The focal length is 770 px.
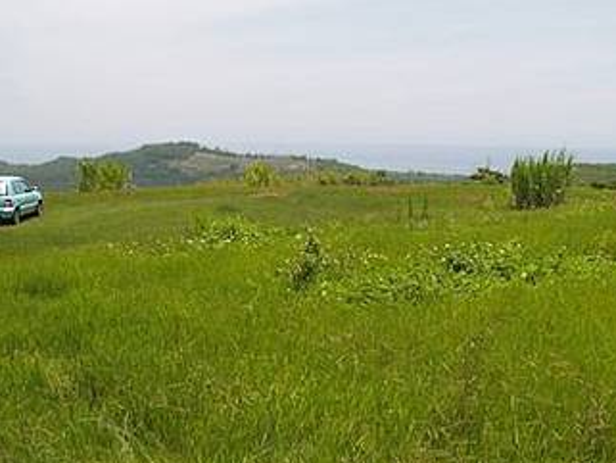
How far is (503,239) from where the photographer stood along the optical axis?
13.7 metres

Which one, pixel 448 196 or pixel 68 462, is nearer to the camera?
pixel 68 462

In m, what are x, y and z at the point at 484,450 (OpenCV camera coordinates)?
(1.11, 1.37, 4.69)

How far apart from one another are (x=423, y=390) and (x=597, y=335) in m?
2.39

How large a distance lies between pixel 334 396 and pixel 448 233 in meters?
9.93

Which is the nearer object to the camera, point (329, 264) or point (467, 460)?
point (467, 460)

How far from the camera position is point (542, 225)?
15.6 meters

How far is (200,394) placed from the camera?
18.8 feet

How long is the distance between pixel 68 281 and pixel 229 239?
14.9 feet

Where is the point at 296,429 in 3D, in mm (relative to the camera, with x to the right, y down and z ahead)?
(-74, 1309, 5032)

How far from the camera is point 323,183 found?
4354 centimetres

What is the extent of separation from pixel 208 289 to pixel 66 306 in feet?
5.67

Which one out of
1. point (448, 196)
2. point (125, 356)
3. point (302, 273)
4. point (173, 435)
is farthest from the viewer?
point (448, 196)

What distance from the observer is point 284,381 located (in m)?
5.94

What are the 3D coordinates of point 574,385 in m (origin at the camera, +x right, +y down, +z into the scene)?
(2.05, 1.18, 5.74)

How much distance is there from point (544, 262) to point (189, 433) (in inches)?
281

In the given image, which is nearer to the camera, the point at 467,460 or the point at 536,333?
the point at 467,460

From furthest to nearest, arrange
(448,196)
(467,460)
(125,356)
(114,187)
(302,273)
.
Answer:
(114,187), (448,196), (302,273), (125,356), (467,460)

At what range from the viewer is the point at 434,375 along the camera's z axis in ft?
20.0

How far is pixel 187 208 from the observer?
29.9 meters

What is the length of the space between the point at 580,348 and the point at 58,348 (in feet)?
16.5

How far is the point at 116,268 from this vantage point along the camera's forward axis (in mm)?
11887

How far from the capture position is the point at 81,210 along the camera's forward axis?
34882 millimetres
